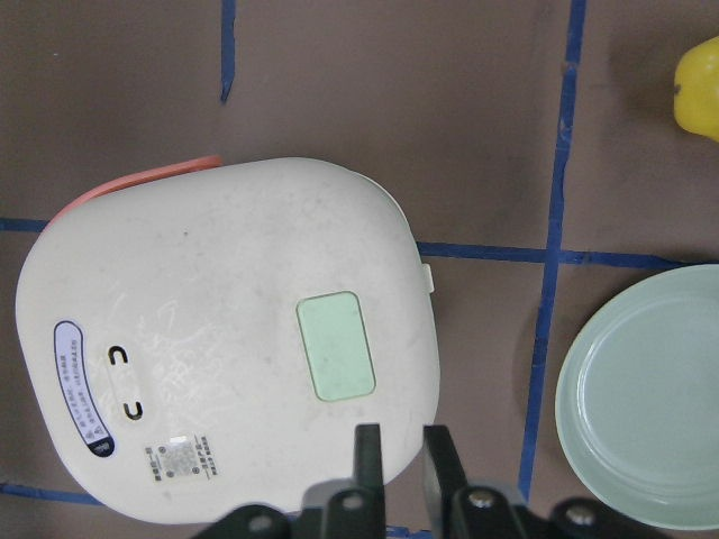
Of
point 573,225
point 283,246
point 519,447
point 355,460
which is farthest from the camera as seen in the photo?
point 519,447

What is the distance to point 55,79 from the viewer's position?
1.288 feet

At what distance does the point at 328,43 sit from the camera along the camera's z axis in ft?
1.216

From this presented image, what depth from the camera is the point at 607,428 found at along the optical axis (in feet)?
1.282

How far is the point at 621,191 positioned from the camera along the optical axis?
1.213 feet

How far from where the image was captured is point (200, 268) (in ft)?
0.697

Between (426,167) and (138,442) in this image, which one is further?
(426,167)

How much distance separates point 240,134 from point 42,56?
6.45 inches

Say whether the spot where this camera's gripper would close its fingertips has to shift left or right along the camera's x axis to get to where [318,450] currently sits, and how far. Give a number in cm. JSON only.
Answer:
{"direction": "left", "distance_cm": 3.1}

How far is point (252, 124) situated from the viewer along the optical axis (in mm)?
385

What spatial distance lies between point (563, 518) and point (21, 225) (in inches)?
17.76

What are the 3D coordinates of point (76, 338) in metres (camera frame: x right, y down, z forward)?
(-0.124, 0.031, 0.221)

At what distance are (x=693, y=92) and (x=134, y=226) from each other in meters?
0.332

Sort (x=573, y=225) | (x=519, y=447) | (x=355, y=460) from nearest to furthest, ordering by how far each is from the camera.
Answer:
(x=355, y=460)
(x=573, y=225)
(x=519, y=447)

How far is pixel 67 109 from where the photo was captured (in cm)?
39.6

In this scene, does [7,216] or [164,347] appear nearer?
[164,347]

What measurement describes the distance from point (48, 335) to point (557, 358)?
1.093ft

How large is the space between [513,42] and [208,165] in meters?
0.234

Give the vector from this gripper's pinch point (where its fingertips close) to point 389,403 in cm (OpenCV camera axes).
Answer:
(-0.1, -0.2, 5.9)

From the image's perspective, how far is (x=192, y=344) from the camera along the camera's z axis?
0.711ft

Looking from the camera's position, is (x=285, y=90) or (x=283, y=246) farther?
(x=285, y=90)

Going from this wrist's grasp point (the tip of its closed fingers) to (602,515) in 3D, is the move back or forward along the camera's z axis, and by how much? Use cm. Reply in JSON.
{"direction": "back", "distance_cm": 5.4}

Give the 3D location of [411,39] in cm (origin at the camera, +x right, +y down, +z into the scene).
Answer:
(3.2, -15.9, 36.5)

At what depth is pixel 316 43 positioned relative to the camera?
0.372m

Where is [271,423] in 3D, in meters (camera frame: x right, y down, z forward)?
(-0.040, 0.067, 0.221)

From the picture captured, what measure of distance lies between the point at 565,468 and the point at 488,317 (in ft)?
0.455

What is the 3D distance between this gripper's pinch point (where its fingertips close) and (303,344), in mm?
71
